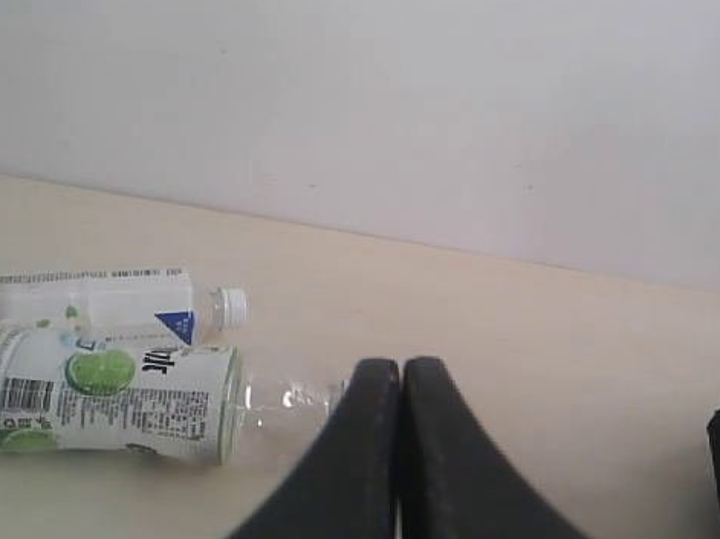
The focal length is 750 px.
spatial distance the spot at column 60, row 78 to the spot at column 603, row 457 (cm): 59.2
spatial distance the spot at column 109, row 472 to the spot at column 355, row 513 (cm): 42.6
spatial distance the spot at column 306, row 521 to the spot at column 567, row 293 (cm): 66.5
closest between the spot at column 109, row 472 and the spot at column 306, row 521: spot at column 306, row 521
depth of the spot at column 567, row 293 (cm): 70.9
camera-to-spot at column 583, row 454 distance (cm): 52.1
